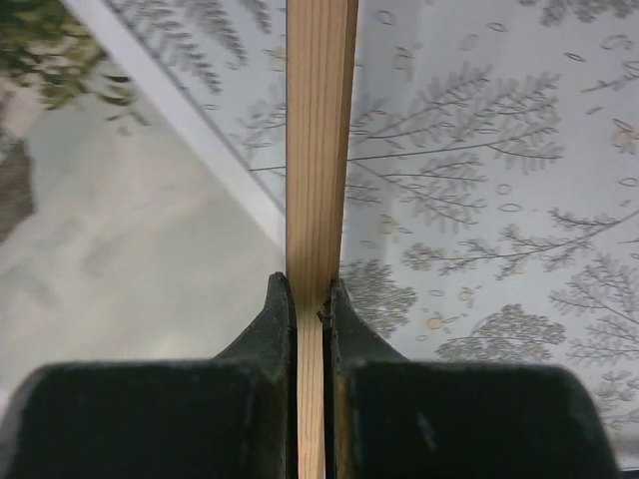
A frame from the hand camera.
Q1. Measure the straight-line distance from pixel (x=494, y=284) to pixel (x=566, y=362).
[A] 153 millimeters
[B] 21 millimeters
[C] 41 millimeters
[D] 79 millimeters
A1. D

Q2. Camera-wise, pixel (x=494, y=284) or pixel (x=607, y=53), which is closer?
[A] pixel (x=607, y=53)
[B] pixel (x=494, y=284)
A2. A

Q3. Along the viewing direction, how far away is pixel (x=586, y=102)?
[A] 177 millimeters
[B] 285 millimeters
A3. A

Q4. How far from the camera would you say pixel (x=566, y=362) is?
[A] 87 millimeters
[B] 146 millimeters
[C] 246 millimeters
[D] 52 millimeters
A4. C

